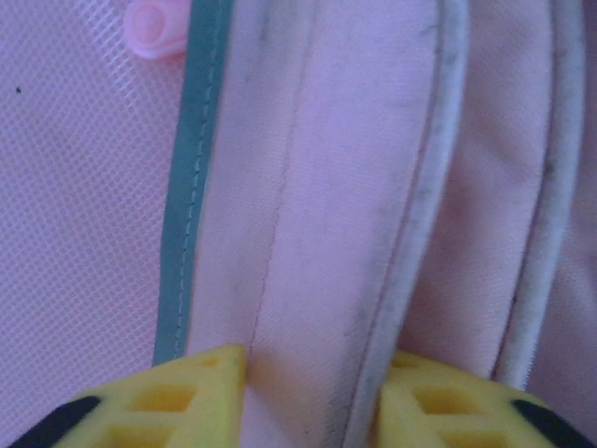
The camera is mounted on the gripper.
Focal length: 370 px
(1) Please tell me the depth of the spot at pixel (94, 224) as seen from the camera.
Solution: 10.7 cm
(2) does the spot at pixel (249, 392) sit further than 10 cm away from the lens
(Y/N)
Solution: N
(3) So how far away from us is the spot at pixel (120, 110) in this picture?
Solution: 9.6 cm
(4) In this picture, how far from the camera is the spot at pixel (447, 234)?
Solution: 7.5 cm
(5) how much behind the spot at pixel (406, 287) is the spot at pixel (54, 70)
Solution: 3.3 cm
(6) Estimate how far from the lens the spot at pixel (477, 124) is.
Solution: 7.2 cm
